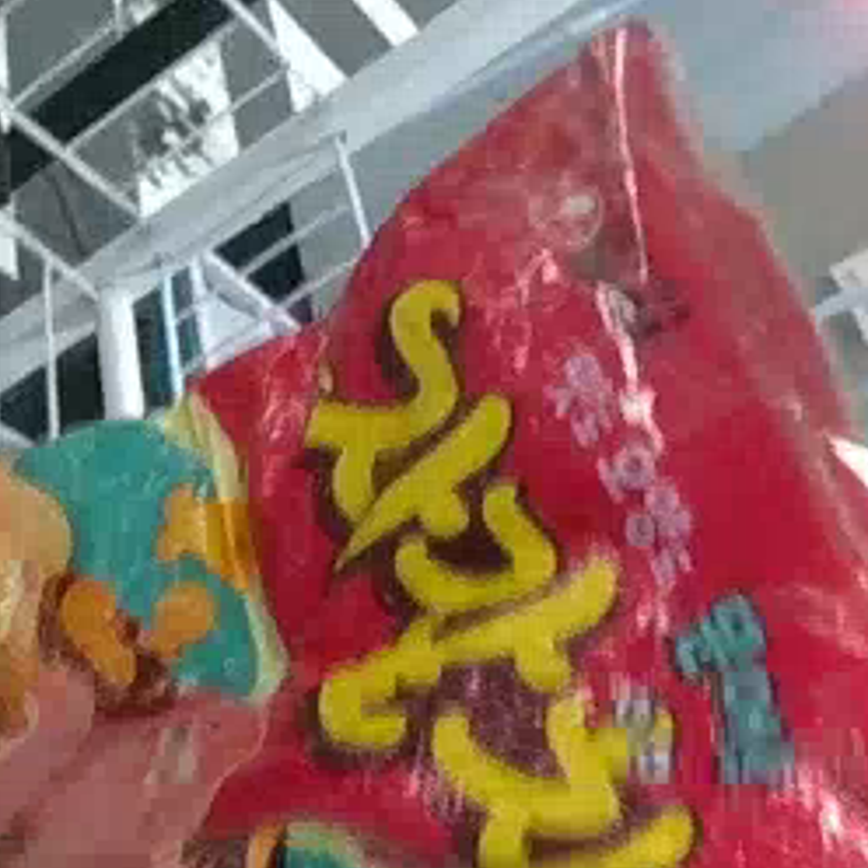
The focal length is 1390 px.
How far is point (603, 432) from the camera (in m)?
0.238
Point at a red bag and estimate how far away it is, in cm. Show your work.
Position in the image: (631, 656)
Edges: (263, 740), (854, 441)
Span in pixels = sqrt((854 - 263)^2 + (740 - 441)^2) = 662 px
True span ≈ 11.7 cm
Depth = focal length * true span / span in pixels = 1390 * 11.7 / 662 = 24.6 cm
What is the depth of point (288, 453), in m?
0.268
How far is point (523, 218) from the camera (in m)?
0.259
